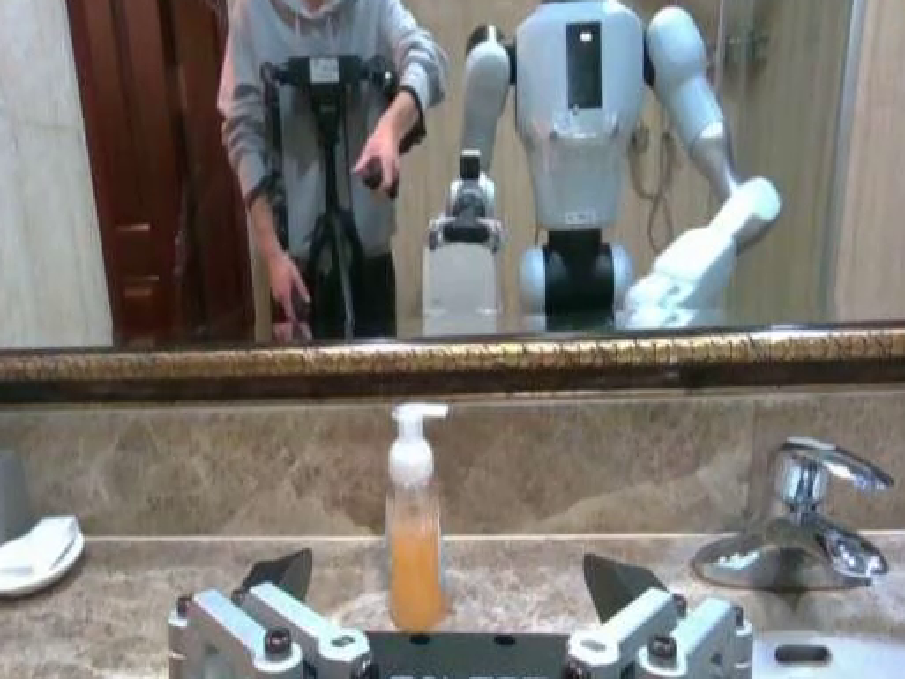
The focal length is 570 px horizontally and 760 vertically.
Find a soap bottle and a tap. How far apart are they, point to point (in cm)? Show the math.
Soap bottle: pixel (418, 605), depth: about 42.4 cm
Tap: pixel (791, 547), depth: about 42.8 cm
Offset across the image: about 28.3 cm
Depth offset = 42.8 - 42.4 = 0.4 cm
Distance = sqrt(offset across the image^2 + depth offset^2) = sqrt(28.3^2 + 0.4^2) = 28.3 cm
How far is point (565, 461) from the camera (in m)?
0.51
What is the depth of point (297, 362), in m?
0.51
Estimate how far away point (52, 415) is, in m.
0.54
